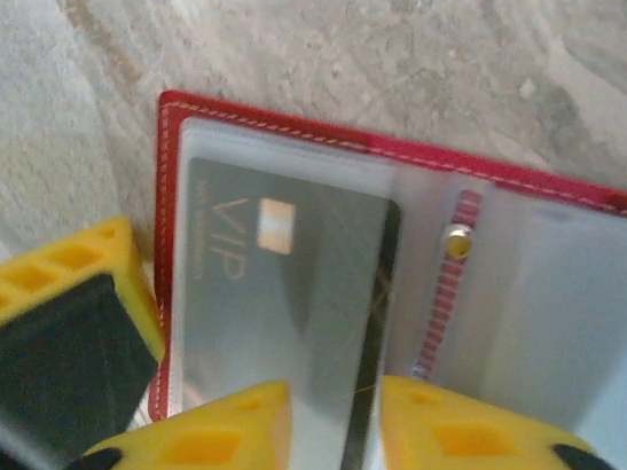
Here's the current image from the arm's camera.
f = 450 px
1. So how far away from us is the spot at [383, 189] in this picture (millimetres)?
Somewhere near 91 mm.
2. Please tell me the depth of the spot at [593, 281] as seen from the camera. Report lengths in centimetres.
Maybe 7.6 cm.
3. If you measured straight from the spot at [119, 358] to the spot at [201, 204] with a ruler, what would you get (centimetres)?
Around 4.3 cm, point to point.
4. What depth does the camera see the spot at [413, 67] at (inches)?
The spot at [413, 67] sits about 3.3 in away.
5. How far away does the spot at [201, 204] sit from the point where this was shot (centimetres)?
Close to 12.1 cm.
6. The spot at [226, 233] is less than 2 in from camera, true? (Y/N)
N.
